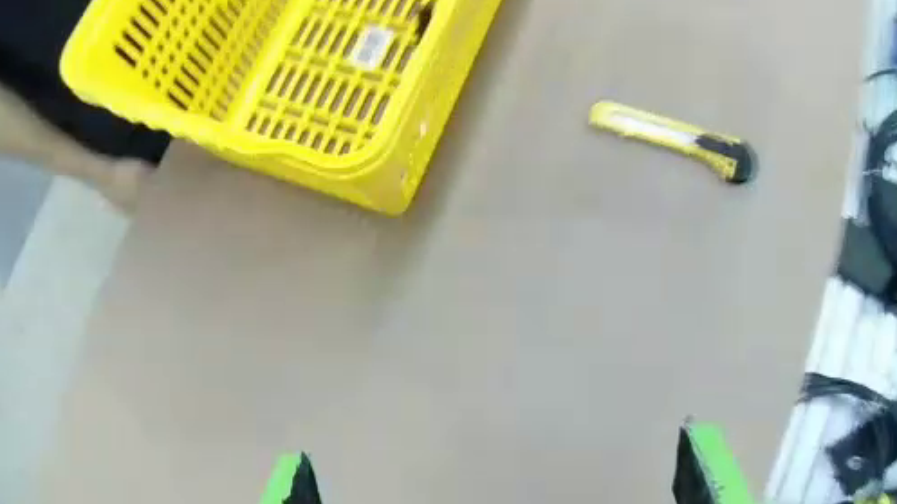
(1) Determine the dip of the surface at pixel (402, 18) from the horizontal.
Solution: 1°
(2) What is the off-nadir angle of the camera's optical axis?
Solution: 16°
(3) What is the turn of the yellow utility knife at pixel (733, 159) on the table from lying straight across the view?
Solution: 26°
